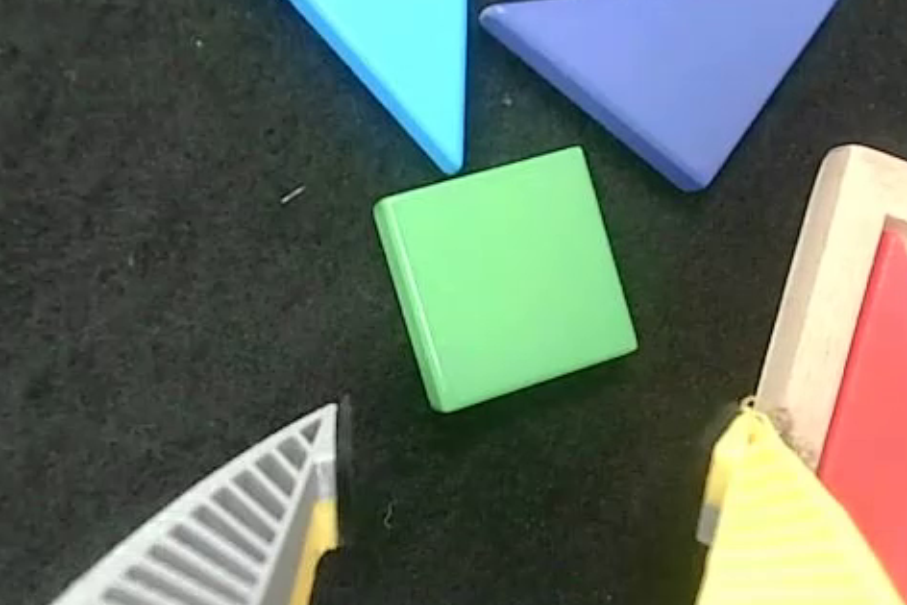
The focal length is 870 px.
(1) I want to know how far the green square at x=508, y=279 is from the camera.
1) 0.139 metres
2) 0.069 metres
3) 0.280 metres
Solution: 1)
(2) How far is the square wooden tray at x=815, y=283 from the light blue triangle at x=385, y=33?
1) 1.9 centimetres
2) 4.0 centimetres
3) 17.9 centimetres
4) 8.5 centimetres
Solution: 4)
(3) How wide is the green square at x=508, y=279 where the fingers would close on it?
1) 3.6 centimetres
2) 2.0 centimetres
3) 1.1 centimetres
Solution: 1)
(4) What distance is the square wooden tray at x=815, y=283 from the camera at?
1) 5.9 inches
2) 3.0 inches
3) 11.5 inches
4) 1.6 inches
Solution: 1)
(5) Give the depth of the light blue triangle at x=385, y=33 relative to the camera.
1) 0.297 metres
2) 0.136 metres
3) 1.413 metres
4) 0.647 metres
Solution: 2)
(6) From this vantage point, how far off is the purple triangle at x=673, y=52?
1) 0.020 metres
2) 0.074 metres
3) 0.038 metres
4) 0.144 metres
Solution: 4)
